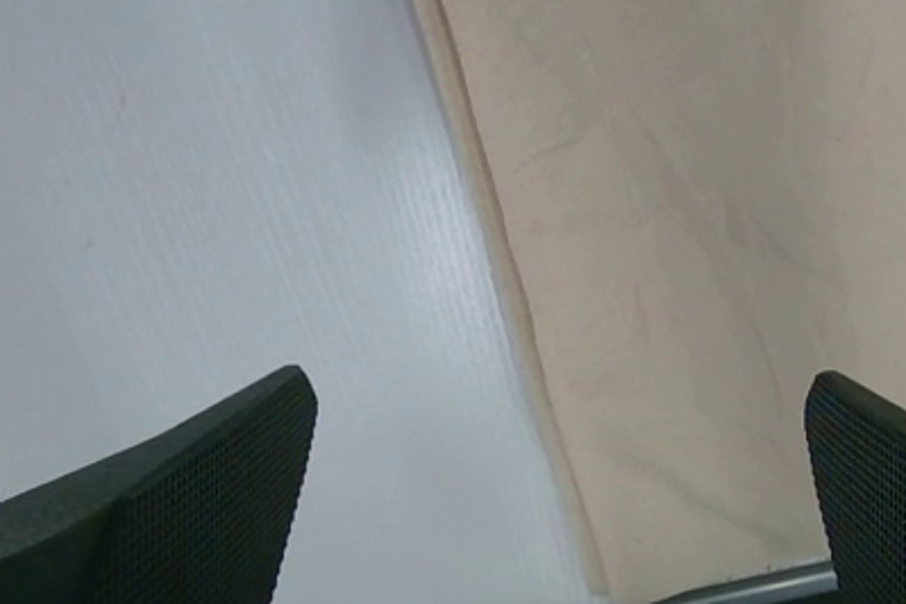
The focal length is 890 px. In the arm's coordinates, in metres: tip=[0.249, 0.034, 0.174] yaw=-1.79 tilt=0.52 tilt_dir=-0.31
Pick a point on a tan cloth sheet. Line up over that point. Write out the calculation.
Tan cloth sheet: pixel (859, 32)
Where the gripper would land: (538, 174)
Error right in the picture ≈ 0.106 m
Error up in the picture ≈ 0.046 m
Picture right, in the arm's axes = (cos(yaw), sin(yaw)) = (cos(-1.79), sin(-1.79)) = (-0.217, -0.976)
Picture up, in the arm's axes = (-sin(yaw), cos(yaw)) = (0.976, -0.217)
Move = error right · picture right + error up · picture up = 0.106 · (-0.217, -0.976) + 0.046 · (0.976, -0.217) = (0.022, -0.113) m
Goal = tip + move = (0.249, 0.034) + (0.022, -0.113) = (0.271, -0.079) m
Distance to move = √(0.022² + (-0.113)²) = 0.115 m
Lined up already (within 0.02 m)? 0.115 ≥ 0.02, so no
